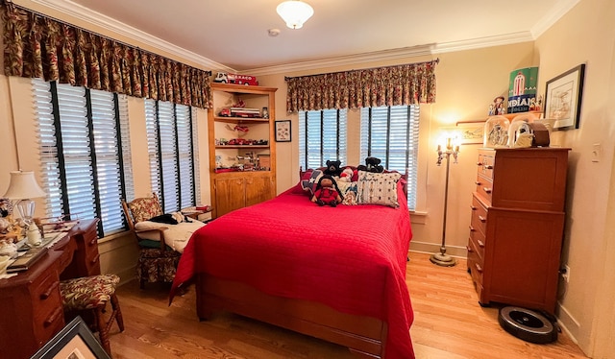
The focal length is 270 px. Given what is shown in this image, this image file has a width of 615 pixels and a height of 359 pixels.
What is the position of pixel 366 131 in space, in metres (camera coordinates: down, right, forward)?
(-0.68, 0.82, 3.83)

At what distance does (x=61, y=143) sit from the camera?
7.80 feet

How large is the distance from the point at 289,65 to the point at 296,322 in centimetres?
344

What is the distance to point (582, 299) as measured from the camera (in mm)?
1945

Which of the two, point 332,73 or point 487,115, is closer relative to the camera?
point 487,115

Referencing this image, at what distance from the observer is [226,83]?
3957 mm

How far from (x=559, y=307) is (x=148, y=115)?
4.35 m

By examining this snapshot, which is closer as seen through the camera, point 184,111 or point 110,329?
point 110,329

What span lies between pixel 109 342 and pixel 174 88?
8.81ft

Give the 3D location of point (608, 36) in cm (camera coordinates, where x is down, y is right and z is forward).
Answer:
(-94, 198, 180)

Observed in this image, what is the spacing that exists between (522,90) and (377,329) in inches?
108

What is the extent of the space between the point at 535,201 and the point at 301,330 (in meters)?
2.09

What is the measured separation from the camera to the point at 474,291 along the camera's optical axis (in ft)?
8.82

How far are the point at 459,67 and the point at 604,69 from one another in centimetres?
159

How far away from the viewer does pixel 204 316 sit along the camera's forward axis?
2246 millimetres

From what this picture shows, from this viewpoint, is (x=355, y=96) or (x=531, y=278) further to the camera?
(x=355, y=96)

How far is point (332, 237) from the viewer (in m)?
1.86

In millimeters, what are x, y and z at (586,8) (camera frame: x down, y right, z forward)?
(-1298, 2113, 2074)

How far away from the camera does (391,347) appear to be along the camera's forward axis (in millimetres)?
1543

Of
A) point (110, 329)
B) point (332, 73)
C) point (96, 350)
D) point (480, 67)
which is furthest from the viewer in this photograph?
point (332, 73)

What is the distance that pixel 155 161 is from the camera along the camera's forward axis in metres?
3.26

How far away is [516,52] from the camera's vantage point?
3066mm

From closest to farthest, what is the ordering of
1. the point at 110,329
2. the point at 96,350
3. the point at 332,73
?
the point at 96,350, the point at 110,329, the point at 332,73
